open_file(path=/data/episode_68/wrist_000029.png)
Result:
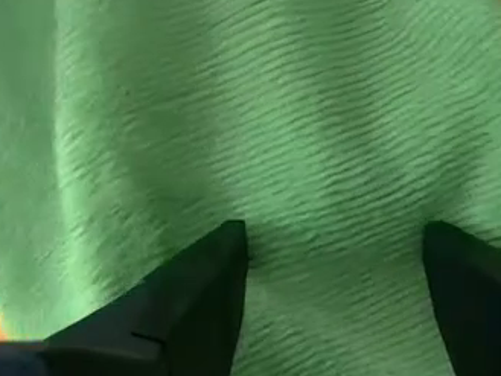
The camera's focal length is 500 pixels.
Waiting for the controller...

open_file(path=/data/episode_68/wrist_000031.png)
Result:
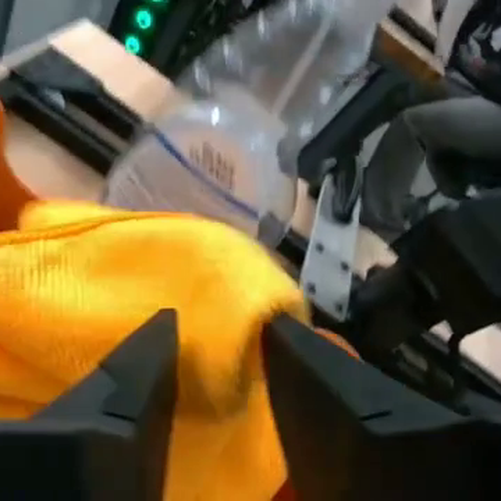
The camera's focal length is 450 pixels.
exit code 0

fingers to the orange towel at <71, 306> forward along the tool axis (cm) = 4
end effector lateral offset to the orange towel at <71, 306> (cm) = 5 to the left
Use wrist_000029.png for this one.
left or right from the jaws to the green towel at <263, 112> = left
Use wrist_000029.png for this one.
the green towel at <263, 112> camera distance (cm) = 11
